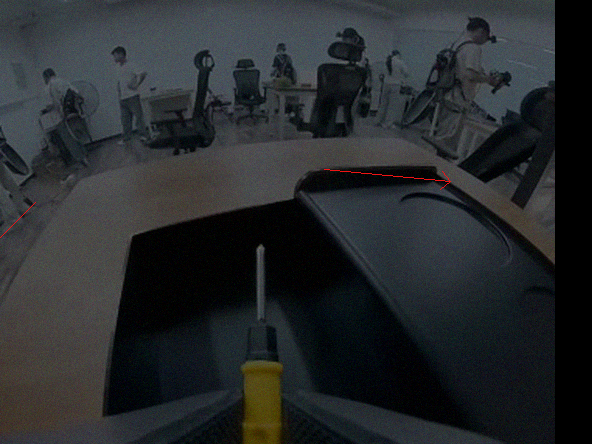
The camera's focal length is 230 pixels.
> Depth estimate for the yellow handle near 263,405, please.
3.4 inches
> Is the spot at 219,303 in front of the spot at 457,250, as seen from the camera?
no
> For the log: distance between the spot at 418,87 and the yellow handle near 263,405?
226.9 inches
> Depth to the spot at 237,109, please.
189.2 inches
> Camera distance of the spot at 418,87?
166.2 inches
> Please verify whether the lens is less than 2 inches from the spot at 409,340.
no
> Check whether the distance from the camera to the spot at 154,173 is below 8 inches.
no
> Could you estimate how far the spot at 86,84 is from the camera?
133.7 inches
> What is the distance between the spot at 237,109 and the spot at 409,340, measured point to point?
211.9 inches
